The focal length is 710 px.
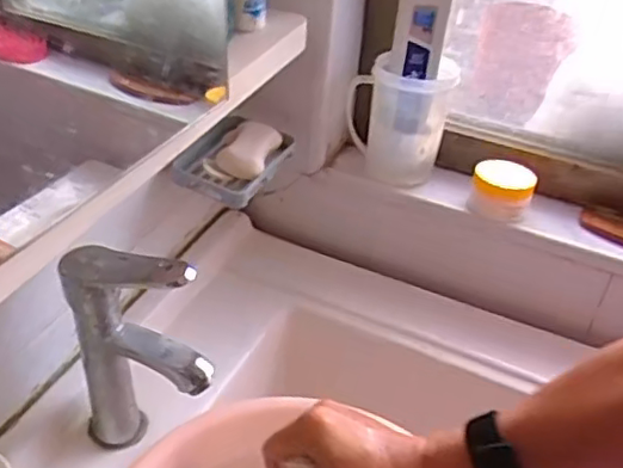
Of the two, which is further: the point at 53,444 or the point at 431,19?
the point at 431,19

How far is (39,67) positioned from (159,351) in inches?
24.74

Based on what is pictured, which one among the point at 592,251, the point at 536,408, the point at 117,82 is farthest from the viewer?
the point at 117,82

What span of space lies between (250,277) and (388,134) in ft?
0.71

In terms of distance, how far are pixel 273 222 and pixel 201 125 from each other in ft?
1.11

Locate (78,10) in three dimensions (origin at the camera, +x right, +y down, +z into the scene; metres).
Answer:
(-0.355, -0.341, 1.044)

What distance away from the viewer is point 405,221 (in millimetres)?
770

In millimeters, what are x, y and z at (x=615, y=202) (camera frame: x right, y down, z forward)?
(300, -32, 760)

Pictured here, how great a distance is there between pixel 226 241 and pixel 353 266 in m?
0.15

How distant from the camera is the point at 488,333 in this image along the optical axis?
29.15 inches

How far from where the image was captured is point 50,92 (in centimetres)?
96.8

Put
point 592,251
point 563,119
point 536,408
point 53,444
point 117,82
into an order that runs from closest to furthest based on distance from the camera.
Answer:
point 536,408, point 53,444, point 592,251, point 563,119, point 117,82

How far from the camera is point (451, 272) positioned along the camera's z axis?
0.77 m

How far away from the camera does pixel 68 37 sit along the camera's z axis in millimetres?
1045

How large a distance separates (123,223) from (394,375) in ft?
1.09

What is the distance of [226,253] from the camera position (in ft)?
2.64

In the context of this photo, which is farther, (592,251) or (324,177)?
(324,177)

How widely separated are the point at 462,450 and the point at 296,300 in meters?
0.35

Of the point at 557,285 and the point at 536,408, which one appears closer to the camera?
the point at 536,408

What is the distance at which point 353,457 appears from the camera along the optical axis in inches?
17.97

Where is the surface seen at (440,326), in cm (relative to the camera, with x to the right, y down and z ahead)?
(12.9, 9.4, 75.0)

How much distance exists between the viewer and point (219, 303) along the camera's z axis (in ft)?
2.54

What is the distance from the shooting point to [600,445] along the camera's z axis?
0.41 meters
